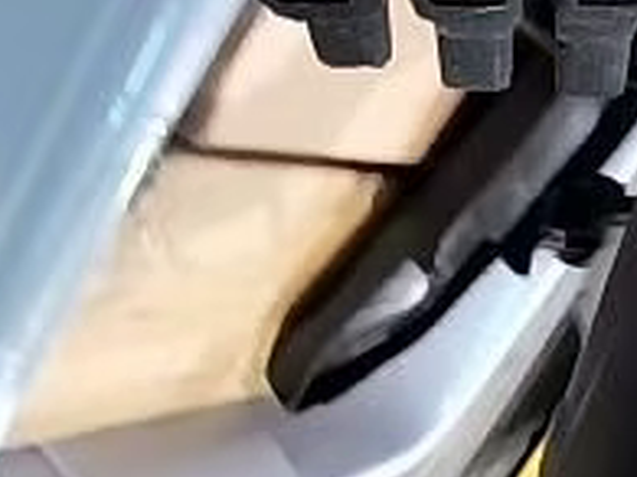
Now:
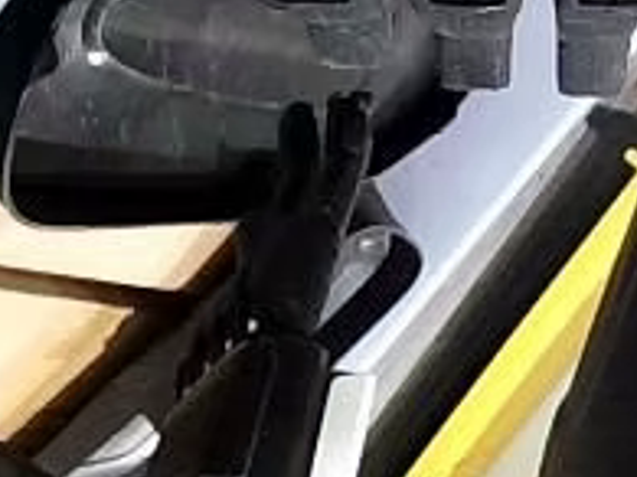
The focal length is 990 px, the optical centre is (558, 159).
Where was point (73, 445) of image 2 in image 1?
[353, 294]
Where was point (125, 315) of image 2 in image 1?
[377, 186]
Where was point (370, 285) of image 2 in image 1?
[590, 148]
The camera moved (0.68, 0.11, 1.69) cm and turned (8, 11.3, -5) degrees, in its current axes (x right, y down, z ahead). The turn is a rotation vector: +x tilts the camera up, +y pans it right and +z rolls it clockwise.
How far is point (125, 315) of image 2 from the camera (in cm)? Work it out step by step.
In image 1: (377, 186)
Lens distortion: small
Corrected for the turn = (377, 186) rotated by (-8, -11.3, 5) degrees = (153, 306)
Parallax in x = 153 − 125 = 28 px
Pixels from centre = 153 − 558 = -405 px
Depth = (focal length × move right − pixels from centre × move ahead) ÷ parallax = (990 × 0.68 − (-405) × 1.69) ÷ 28 = (673.2 − (-684.45)) ÷ 28 = 1357.65 ÷ 28 = 48.5 cm
